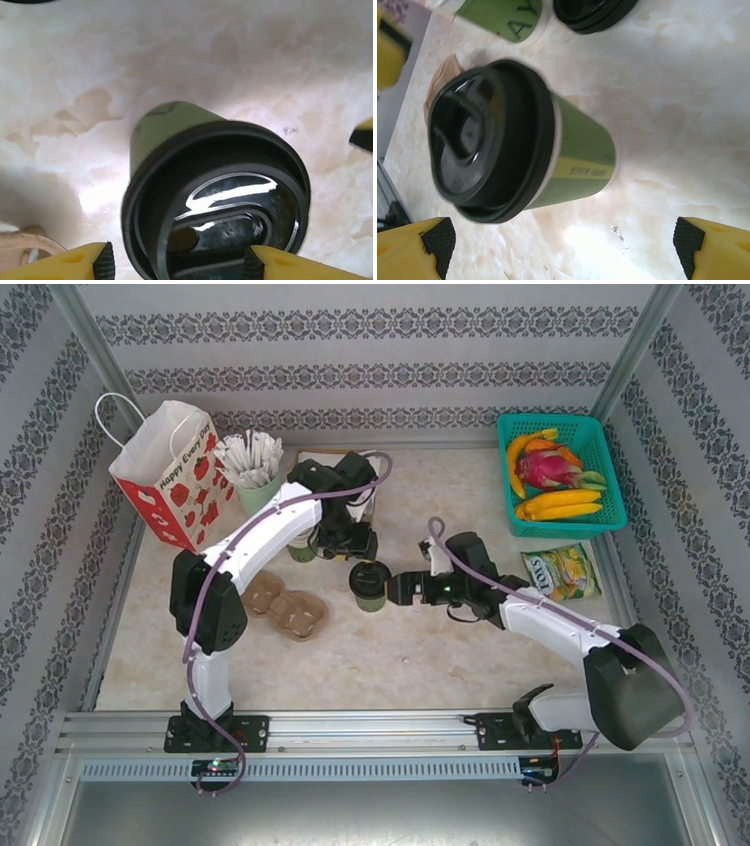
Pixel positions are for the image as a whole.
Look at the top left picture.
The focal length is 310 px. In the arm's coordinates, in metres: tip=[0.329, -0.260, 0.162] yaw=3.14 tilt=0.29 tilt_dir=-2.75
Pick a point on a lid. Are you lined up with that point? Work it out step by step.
Lid: pixel (218, 218)
Where the gripper would land: (161, 215)
Offset right in the picture ≈ 0.024 m
Offset up in the picture ≈ -0.007 m
Picture right, in the arm's axes = (cos(yaw), sin(yaw)) = (cos(3.14), sin(3.14)) = (-1.000, 0.002)
Picture up, in the arm's axes = (-sin(yaw), cos(yaw)) = (-0.002, -1.000)
Move = offset right × picture right + offset up × picture up = 0.024 × (-1.000, 0.002) + (-0.007) × (-0.002, -1.000) = (-0.024, 0.007) m
Goal = tip + move = (0.329, -0.260) + (-0.024, 0.007) = (0.305, -0.253) m
Length of the move = √((-0.024)² + 0.007²) = 0.025 m
Lined up (within 0.02 m)? 0.025 ≥ 0.02, so no
